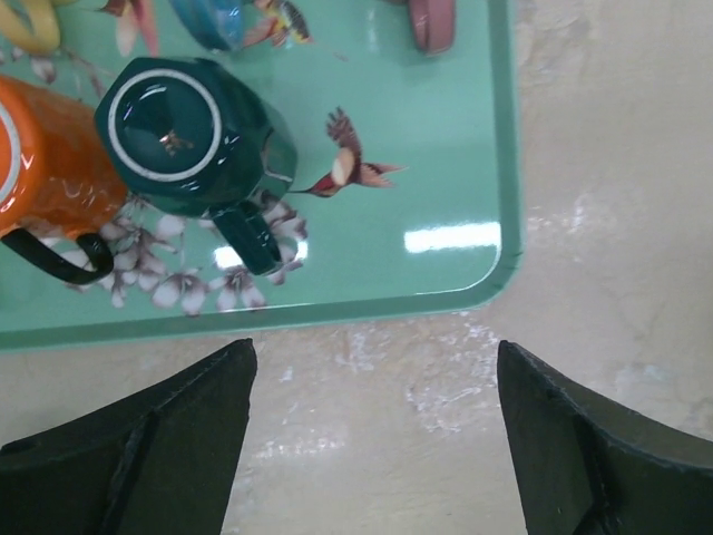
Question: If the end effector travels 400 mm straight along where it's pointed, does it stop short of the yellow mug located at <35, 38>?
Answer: No.

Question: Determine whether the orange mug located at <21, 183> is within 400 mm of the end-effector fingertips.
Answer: Yes.

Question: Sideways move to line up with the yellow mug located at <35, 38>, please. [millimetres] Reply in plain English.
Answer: Should be 202 mm to the left.

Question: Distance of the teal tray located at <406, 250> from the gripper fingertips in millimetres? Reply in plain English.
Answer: Close to 187 mm.

